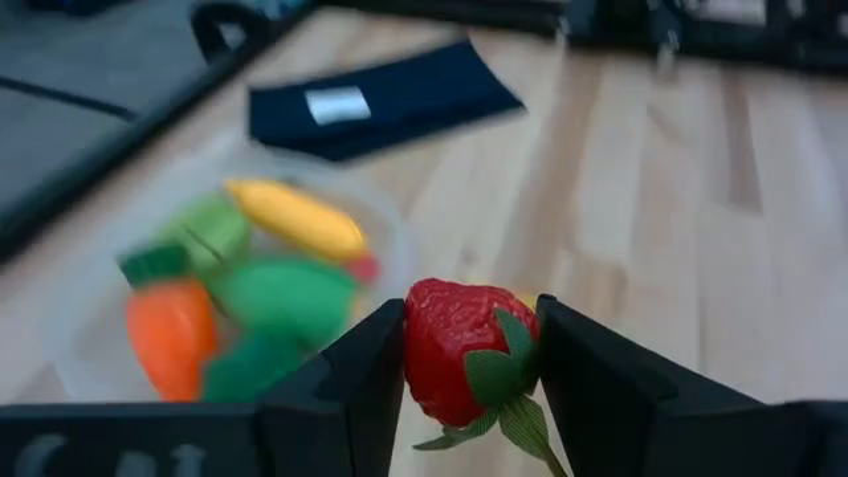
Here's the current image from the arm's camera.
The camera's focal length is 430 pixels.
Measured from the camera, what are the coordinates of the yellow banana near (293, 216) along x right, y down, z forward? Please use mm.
(-81, -16, 259)
